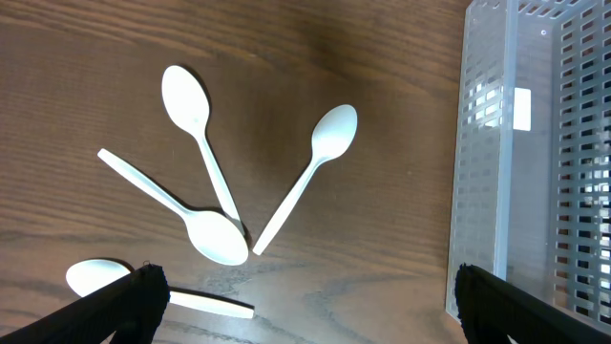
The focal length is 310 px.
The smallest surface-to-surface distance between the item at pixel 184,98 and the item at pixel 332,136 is 0.6 inches.
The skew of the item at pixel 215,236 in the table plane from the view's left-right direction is 42°.
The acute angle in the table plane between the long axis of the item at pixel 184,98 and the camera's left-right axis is 74°.
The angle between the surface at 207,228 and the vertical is 84°.
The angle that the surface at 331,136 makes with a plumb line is 89°.
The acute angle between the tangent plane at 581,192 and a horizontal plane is 87°.
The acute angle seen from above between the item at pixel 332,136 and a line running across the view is 63°.
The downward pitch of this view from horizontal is 83°.
